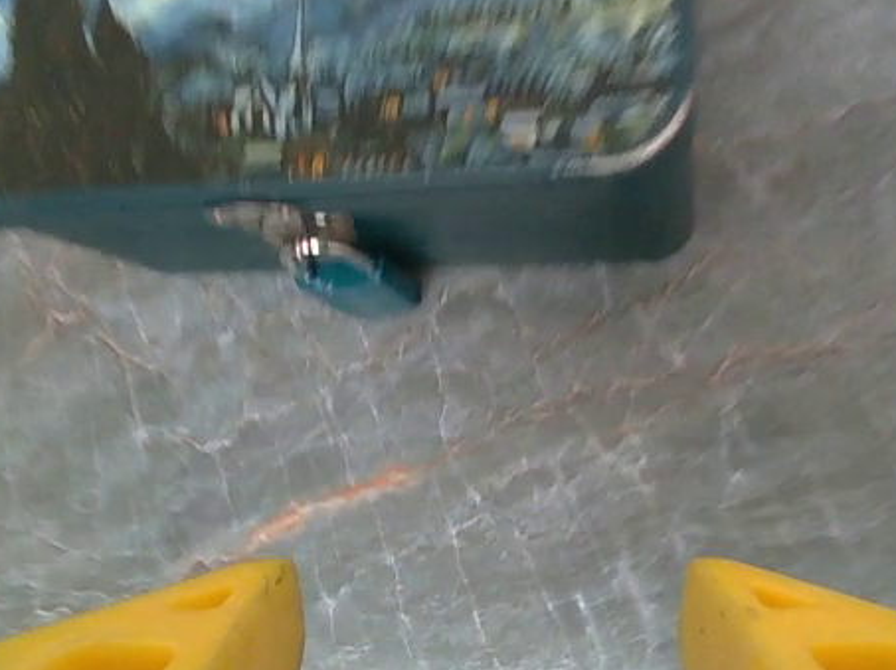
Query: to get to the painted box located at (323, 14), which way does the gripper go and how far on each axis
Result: The displacement from the fingertips to the painted box in the end-effector frame is 3.2 cm left, 5.8 cm up and 9.0 cm forward.
